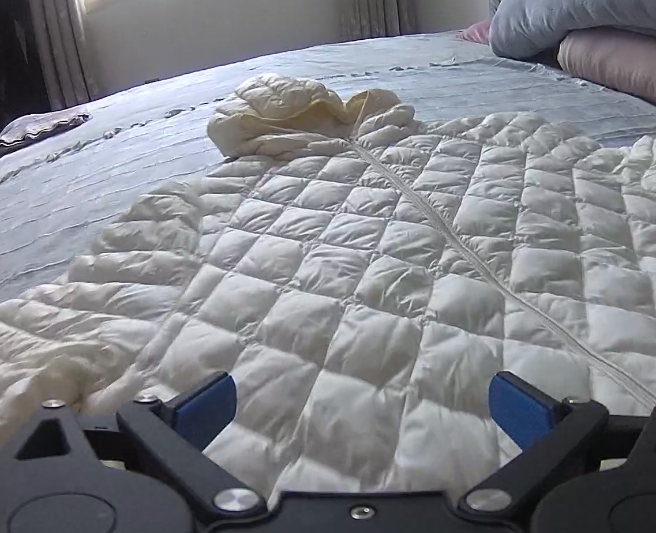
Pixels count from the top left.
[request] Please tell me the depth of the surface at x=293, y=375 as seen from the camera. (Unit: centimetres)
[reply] 20 cm.
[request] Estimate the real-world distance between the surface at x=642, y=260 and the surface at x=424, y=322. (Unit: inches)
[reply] 6 in.
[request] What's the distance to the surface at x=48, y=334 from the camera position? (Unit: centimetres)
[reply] 24 cm.
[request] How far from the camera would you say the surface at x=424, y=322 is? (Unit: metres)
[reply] 0.22 m.
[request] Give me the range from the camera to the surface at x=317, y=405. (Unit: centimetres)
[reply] 18 cm.
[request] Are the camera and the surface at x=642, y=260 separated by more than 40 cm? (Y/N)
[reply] N.
